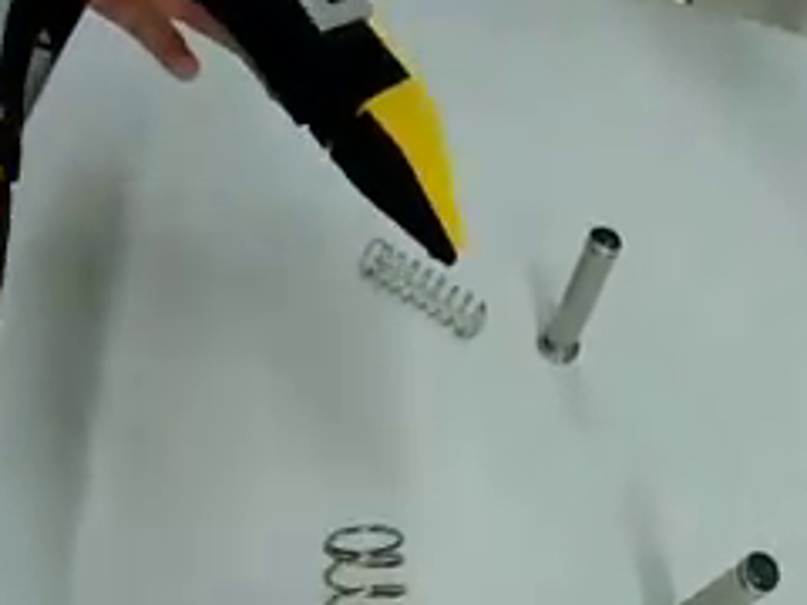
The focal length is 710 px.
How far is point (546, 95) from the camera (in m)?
0.36
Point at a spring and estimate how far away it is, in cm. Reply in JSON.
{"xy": [421, 284], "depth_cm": 26.9}
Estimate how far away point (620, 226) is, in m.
0.31
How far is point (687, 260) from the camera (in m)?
0.30
